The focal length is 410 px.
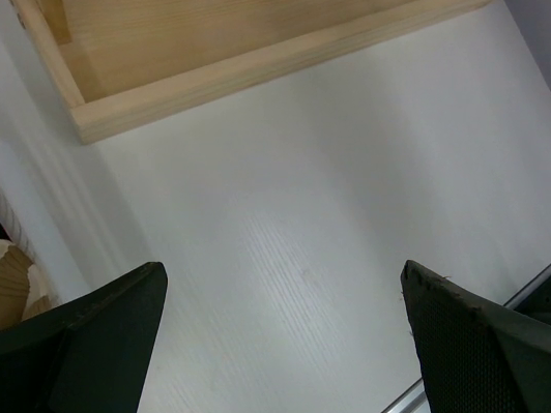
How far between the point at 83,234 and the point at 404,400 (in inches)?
14.42

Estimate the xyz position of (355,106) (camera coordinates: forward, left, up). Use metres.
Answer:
(0.473, -0.093, 0.116)

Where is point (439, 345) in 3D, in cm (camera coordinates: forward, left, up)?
(11.1, -4.6, -3.9)

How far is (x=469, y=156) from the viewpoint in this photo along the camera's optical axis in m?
0.519

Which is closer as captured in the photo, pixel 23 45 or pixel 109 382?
pixel 109 382

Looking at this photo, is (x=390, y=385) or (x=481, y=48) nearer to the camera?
(x=390, y=385)

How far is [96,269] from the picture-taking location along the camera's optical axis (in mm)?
351

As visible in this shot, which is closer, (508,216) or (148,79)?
(148,79)

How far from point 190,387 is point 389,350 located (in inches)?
8.44

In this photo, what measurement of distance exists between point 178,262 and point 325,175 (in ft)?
0.595

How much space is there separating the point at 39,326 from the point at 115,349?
24mm

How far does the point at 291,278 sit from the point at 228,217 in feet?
0.292

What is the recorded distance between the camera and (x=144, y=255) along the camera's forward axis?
1.202 feet

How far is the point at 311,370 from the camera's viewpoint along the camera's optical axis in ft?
1.309

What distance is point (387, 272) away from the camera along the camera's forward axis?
448mm

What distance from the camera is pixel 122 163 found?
374mm

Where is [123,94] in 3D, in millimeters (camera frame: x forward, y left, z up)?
(335, 125, 92)

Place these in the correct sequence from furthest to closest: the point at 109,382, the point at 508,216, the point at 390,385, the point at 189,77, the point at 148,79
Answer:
the point at 508,216 > the point at 390,385 > the point at 148,79 > the point at 189,77 > the point at 109,382

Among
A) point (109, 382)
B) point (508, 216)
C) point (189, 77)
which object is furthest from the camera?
point (508, 216)

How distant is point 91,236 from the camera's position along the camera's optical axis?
35.4 centimetres

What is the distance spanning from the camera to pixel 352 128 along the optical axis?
465 millimetres

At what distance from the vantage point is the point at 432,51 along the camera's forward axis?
529 mm

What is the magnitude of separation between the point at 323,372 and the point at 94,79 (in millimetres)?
359
